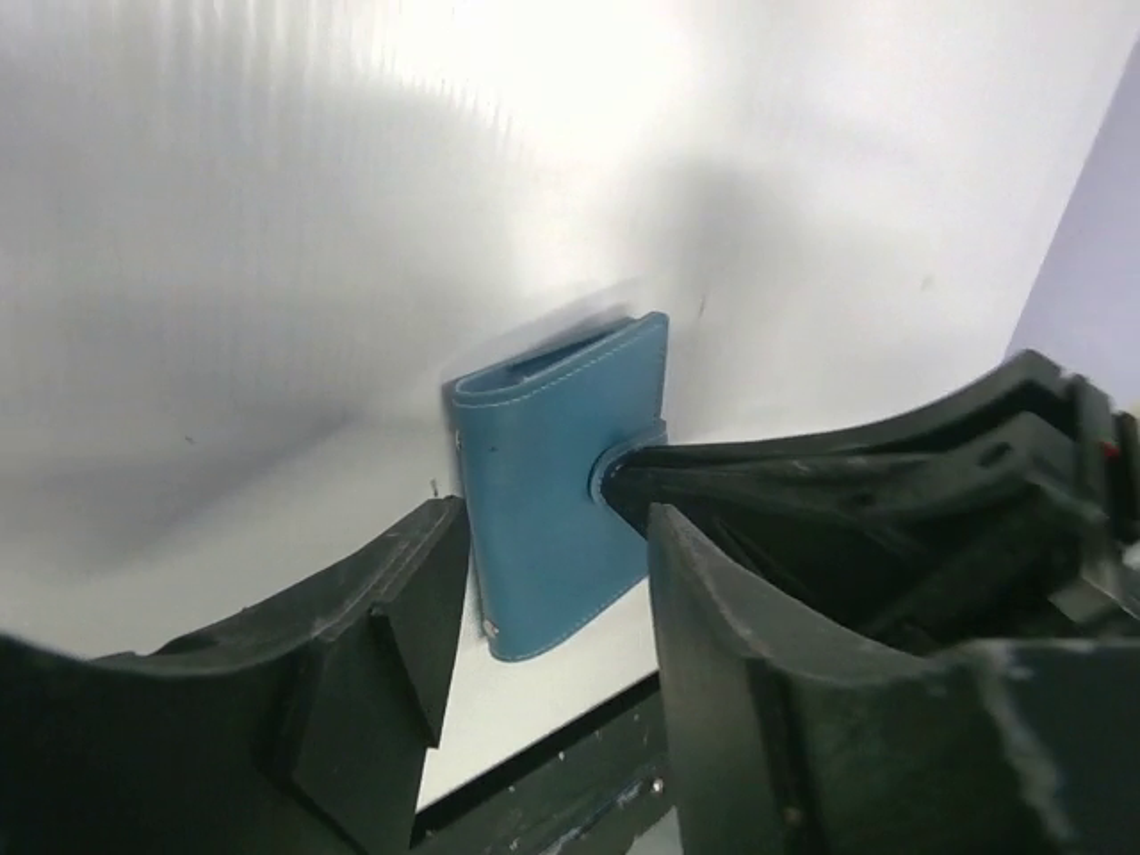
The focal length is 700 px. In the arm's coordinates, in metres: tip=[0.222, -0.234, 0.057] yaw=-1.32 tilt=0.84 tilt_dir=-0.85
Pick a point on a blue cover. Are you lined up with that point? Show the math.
Blue cover: pixel (540, 417)
Spot straight below the gripper: (411, 415)
Gap right in the picture: about 0.034 m
Gap up in the picture: about -0.009 m
Picture right, in the arm's axes = (cos(yaw), sin(yaw)) = (cos(-1.32), sin(-1.32)) = (0.248, -0.969)
Picture up, in the arm's axes = (-sin(yaw), cos(yaw)) = (0.969, 0.248)
Move = gap right * picture right + gap up * picture up = 0.034 * (0.248, -0.969) + (-0.009) * (0.969, 0.248) = (0.000, -0.035) m
Goal = tip + move = (0.222, -0.234) + (0.000, -0.035) = (0.222, -0.269) m
Distance to move = sqrt(0.000^2 + (-0.035)^2) = 0.035 m
Lined up (within 0.02 m)? 0.035 >= 0.02, so no
